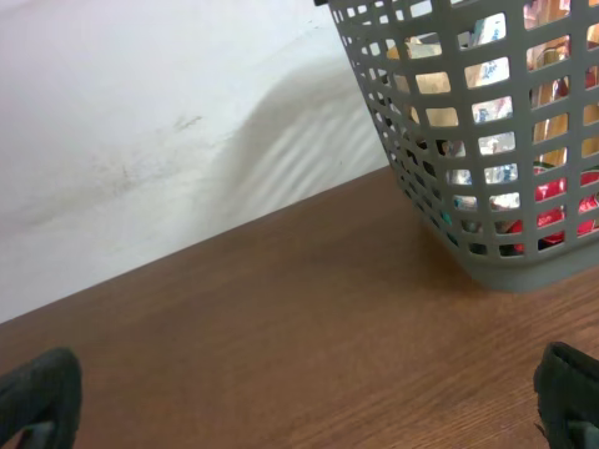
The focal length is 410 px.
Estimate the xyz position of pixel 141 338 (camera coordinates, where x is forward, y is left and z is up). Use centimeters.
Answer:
(46.7, 17.6, -12.8)

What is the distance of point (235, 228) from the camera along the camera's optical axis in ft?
2.095

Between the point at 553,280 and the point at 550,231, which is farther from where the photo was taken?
the point at 553,280

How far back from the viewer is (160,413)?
1.170ft

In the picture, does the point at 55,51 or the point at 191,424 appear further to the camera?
the point at 55,51

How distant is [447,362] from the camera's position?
11.50 inches

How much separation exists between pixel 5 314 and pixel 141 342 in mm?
312

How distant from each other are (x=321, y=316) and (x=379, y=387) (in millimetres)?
105

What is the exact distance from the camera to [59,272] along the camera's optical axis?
0.623 meters

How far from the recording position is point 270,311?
0.425m

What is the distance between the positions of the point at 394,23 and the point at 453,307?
0.227m

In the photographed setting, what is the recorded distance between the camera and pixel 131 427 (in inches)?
13.96

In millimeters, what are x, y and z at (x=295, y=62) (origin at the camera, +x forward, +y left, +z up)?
(563, 5, 224)

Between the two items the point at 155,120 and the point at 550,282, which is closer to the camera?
the point at 550,282

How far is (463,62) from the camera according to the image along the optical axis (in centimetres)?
21.8

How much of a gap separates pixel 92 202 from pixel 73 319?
162 millimetres

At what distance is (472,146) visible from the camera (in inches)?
9.83

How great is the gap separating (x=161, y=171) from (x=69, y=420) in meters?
0.532

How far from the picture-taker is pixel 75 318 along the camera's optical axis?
0.567 meters

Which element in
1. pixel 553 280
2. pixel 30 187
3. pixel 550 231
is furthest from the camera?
pixel 30 187

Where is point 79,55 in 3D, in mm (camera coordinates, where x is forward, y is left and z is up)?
(521, 271, 209)

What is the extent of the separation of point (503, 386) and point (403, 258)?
177 mm

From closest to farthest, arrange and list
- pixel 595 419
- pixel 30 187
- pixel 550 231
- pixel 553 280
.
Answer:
pixel 595 419 < pixel 550 231 < pixel 553 280 < pixel 30 187
